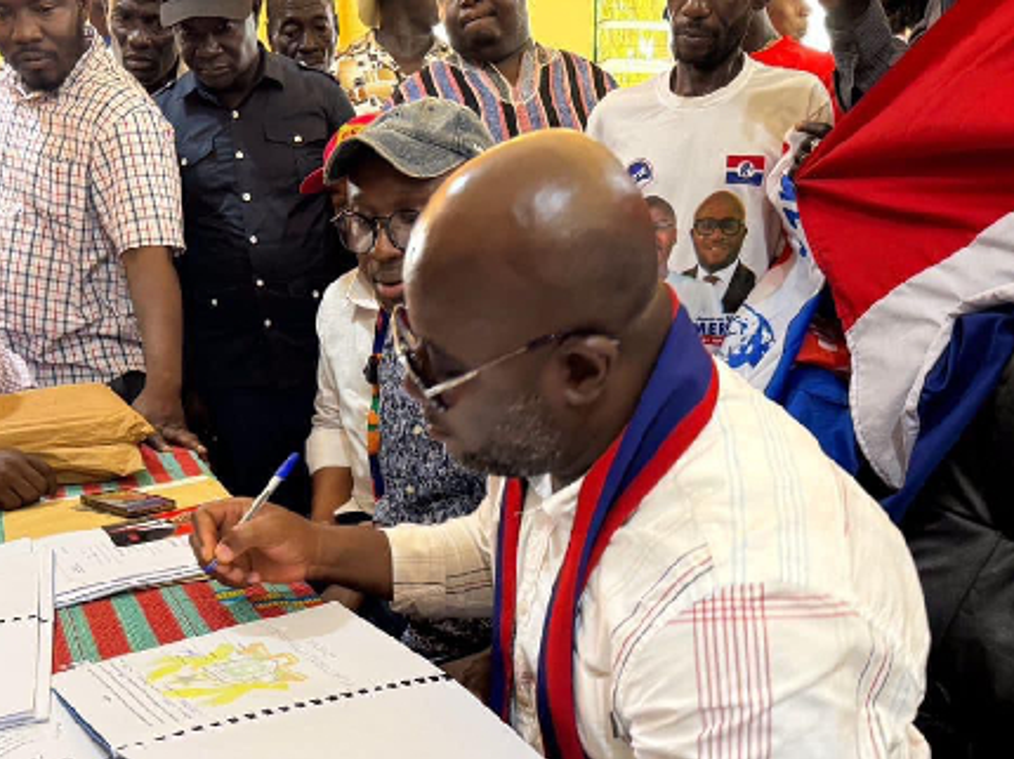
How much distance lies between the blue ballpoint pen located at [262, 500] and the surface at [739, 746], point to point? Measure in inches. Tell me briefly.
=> Close to 21.7in.
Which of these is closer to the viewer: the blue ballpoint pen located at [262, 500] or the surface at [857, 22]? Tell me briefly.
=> The blue ballpoint pen located at [262, 500].
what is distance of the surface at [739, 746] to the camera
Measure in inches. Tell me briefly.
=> I'd say 31.9in.
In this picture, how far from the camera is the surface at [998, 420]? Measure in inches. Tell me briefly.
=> Looks like 43.5in.
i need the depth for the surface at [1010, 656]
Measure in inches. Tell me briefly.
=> Around 42.3in.
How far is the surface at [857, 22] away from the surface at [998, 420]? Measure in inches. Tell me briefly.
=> Approximately 28.5in.
